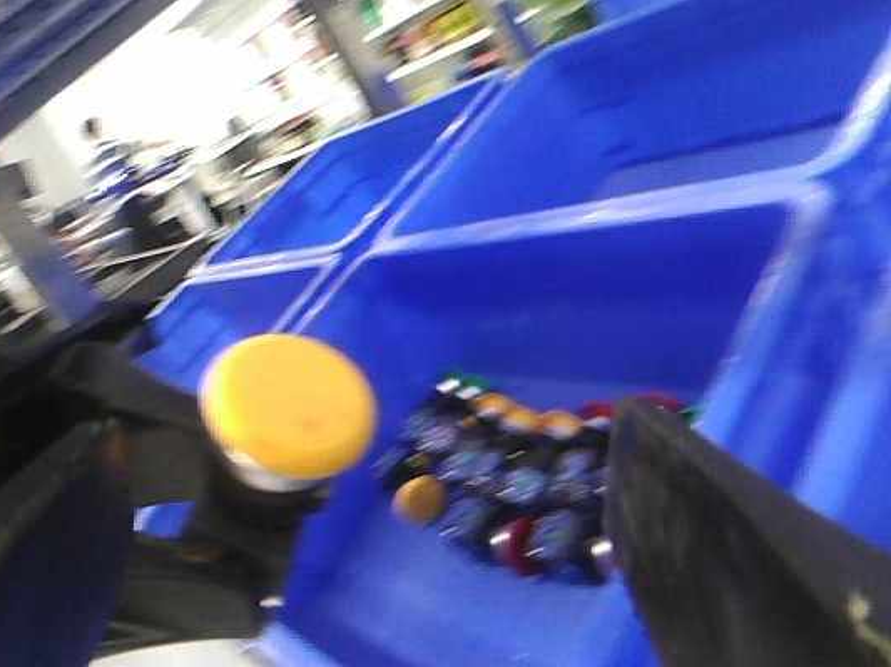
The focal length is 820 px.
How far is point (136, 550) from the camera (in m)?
0.193
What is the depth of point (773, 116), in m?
0.767
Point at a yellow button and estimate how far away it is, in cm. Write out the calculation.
Location: (286, 403)
Edges: (212, 365), (368, 442)
Span in pixels = √((368 - 212)² + (442 - 365)²) = 174 px
Physical span ≈ 3.8 cm
Distance = focal length × physical span / span in pixels = 820 × 3.8 / 174 = 17.9 cm
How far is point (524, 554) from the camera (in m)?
0.545
